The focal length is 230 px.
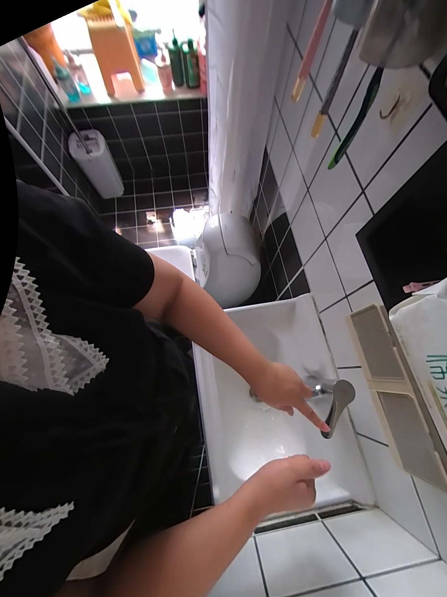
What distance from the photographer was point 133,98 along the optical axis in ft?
4.600

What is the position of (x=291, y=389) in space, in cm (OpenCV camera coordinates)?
(12.8, 17.1, 42.5)

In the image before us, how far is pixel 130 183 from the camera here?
1.826 meters

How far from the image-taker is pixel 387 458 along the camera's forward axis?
0.530 meters

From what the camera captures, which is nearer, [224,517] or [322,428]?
[224,517]

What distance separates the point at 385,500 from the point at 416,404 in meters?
0.364

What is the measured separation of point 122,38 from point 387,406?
1860mm

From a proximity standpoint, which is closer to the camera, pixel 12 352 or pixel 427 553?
pixel 12 352

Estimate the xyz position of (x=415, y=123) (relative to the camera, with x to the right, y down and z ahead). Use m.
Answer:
(0.249, -0.226, 0.294)

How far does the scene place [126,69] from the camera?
129.7 centimetres

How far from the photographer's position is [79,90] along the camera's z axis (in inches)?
51.29

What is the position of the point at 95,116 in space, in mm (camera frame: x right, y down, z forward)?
(-797, -1136, 1421)

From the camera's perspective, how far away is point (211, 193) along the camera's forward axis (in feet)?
3.519

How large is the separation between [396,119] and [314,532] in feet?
2.448

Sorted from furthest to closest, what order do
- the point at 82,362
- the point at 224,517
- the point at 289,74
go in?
the point at 289,74
the point at 224,517
the point at 82,362

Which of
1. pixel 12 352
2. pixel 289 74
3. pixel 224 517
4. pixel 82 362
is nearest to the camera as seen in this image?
pixel 12 352

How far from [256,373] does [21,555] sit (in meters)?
0.321

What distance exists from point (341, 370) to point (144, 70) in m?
1.873

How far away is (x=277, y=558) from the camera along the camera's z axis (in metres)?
0.419

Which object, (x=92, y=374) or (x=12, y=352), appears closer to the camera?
(x=12, y=352)

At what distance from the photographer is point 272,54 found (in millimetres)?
532

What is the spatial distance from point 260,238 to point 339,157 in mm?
982

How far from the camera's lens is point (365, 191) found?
1.337ft
